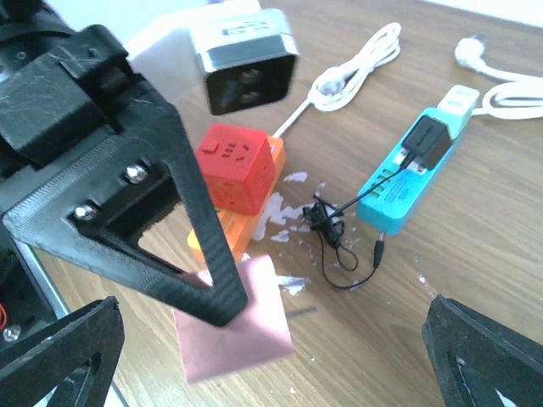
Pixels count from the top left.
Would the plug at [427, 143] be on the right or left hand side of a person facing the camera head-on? Left.
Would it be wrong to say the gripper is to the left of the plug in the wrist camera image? No.
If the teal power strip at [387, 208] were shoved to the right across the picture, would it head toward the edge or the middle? The edge.
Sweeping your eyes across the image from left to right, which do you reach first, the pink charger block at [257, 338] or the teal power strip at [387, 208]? The pink charger block.
